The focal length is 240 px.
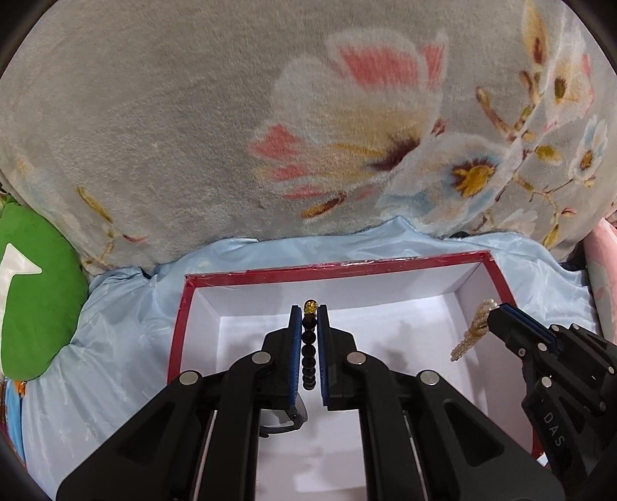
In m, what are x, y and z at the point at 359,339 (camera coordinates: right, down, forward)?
(0.057, 0.101, 0.251)

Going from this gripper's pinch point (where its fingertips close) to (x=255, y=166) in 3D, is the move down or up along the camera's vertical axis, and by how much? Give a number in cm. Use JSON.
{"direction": "up", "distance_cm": 11.4}

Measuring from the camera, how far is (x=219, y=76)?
0.131 m

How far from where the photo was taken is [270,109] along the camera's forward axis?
0.164 meters

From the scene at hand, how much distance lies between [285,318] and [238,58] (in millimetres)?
264

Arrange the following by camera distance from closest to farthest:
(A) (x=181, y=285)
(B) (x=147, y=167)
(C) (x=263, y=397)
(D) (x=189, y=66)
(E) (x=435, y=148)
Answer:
(C) (x=263, y=397), (D) (x=189, y=66), (B) (x=147, y=167), (E) (x=435, y=148), (A) (x=181, y=285)

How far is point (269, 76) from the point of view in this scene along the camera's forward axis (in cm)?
13.8

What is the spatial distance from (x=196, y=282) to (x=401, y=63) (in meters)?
0.265

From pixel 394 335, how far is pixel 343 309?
0.069m

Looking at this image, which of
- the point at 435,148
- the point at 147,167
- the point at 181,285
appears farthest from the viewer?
the point at 181,285

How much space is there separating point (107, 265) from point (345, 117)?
1.416 feet

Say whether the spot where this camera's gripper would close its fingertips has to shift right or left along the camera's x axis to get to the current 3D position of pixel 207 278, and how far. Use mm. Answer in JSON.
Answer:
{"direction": "left", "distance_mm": 96}

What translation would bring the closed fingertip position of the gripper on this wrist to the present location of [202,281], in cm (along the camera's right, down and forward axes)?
(-10.2, -0.5, 8.2)

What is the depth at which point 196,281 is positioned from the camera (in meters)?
0.211

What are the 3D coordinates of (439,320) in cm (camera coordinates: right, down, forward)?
(16.4, 8.8, 25.7)

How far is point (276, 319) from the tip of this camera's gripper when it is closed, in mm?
152

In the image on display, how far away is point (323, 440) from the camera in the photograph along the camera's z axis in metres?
0.182

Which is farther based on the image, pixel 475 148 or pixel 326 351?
pixel 475 148

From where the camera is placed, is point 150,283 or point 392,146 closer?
point 392,146

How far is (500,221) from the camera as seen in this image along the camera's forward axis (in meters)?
0.322

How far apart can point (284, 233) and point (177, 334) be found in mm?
183

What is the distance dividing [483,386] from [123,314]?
477 millimetres

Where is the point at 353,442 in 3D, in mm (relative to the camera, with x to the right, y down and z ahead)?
(46, 194, 178)

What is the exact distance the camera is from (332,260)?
0.967ft

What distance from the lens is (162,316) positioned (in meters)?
0.264

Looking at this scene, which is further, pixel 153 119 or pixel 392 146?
pixel 392 146

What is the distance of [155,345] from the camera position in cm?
23.4
